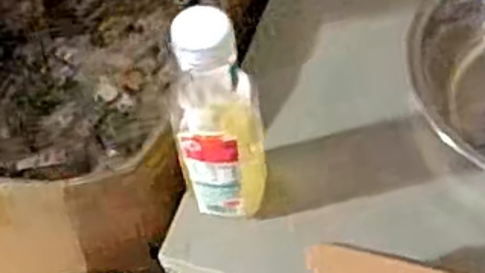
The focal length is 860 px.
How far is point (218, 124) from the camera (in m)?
0.606
